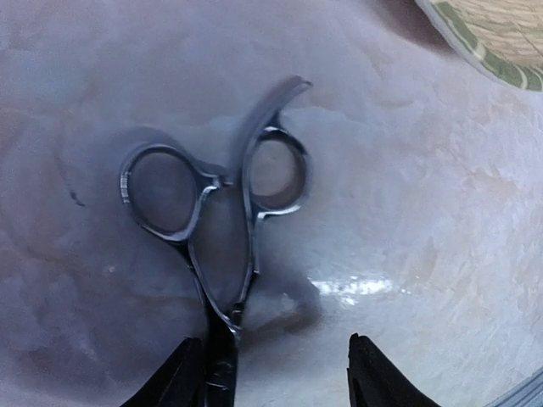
the spot at pixel (x=297, y=150) depth (from camera) ... 94 millimeters
the spot at pixel (x=390, y=49) camera depth ... 98 millimeters
farther target (the spot at pixel (x=108, y=313), the spot at pixel (x=325, y=284)) ... the spot at pixel (x=325, y=284)
the spot at pixel (x=288, y=213) distance from viewpoint ... 97 millimeters
the spot at pixel (x=27, y=264) distance from lens ... 75 millimeters
the spot at pixel (x=252, y=203) camera distance ... 93 millimeters
the spot at pixel (x=252, y=203) to the spot at pixel (x=390, y=49) straight line ... 79 millimeters
measured distance the spot at pixel (x=325, y=284) to the spot at pixel (x=288, y=213) ... 31 millimeters
